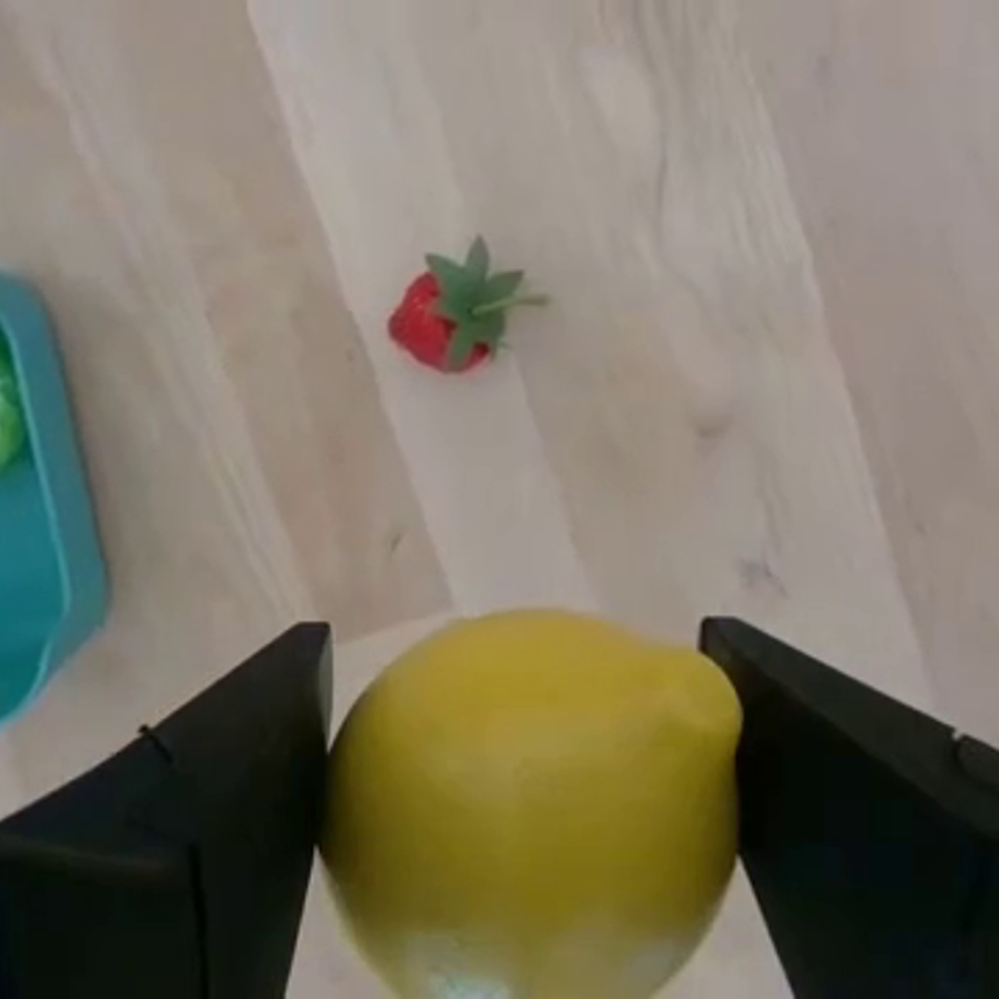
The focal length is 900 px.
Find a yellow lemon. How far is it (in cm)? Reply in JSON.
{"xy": [531, 803], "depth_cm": 7.8}
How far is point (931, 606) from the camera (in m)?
0.278
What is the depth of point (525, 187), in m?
0.278
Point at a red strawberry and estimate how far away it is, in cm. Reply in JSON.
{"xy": [445, 323], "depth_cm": 26.0}
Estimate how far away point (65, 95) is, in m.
0.298
